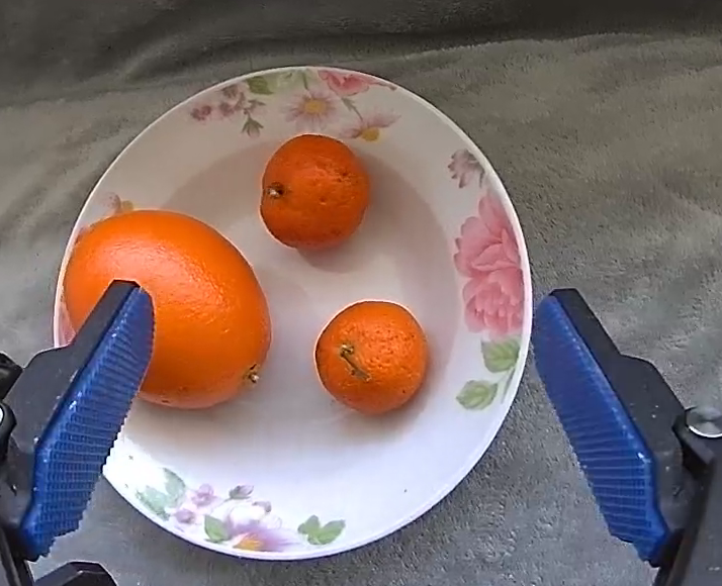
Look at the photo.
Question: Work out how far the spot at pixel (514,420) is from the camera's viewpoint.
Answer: 212 mm

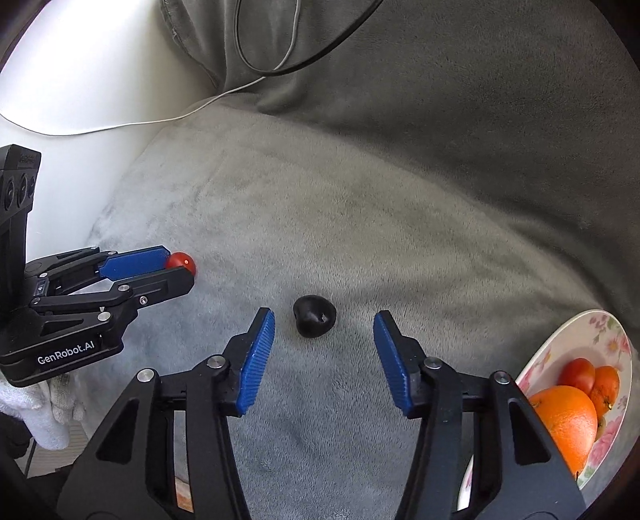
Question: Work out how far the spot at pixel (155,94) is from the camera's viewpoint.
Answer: 222 mm

